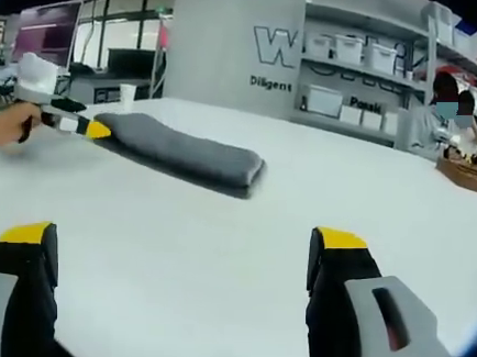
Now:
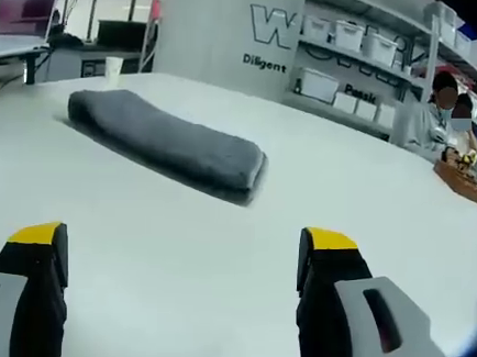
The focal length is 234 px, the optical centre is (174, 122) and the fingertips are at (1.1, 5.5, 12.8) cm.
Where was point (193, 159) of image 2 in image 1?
[201, 165]
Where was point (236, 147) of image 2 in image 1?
[238, 155]
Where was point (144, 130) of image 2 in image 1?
[159, 144]
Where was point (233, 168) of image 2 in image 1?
[235, 170]
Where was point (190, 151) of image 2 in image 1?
[199, 159]
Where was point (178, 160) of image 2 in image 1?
[189, 166]
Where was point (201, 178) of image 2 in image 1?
[208, 179]
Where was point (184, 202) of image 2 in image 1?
[194, 197]
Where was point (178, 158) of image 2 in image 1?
[189, 164]
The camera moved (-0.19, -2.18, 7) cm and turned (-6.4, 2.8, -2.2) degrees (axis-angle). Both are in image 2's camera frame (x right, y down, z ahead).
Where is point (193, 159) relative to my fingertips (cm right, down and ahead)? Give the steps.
Same point in image 1: (201, 165)
Lens distortion: small
Without the rotation = (201, 165) rotated by (6.4, -2.8, 2.2) degrees = (188, 139)
Disparity in y = 139 - 159 = -20 px
Pixels from centre = 139 - 122 = 17 px
Depth = (focal length · move down - pixels from centre · move ahead) / disparity = (234 · (-2.18) - 17 · 7) / (-20) = (-510.12 - 119) / (-20) = -629.12 / (-20) = 31.5 cm
Right of the camera = (x - centre x) · depth / focal length = (193 - 174) · 31.5 / 234 = 2.6 cm
Down from the camera = (y - centre y) · depth / focal length = (159 - 122) · 31.5 / 234 = 5.0 cm
Offset = (right, down, depth) - fingertips = (2.6, 5.0, 31.5) - (1.1, 5.5, 12.8) = (1.5, -0.5, 18.7) cm
Is that point where the fingertips would close? no
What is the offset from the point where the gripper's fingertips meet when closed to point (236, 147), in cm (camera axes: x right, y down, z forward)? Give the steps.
Same point in image 1: (238, 155)
Lens distortion: small
Without the rotation = (238, 155) rotated by (6.4, -2.8, 2.2) degrees = (225, 131)
Disparity in y = 131 - 147 = -16 px
Pixels from centre = 131 - 122 = 9 px
Depth = (focal length · move down - pixels from centre · move ahead) / disparity = (234 · (-2.18) - 9 · 7) / (-16) = (-510.12 - 63) / (-16) = -573.12 / (-16) = 35.8 cm
Right of the camera ≈ 9.8 cm
Down from the camera ≈ 4.0 cm
Offset = (right, down, depth) - fingertips = (9.8, 4.0, 35.8) - (1.1, 5.5, 12.8) = (8.7, -1.5, 23.0) cm
Is that point where the fingertips would close? no
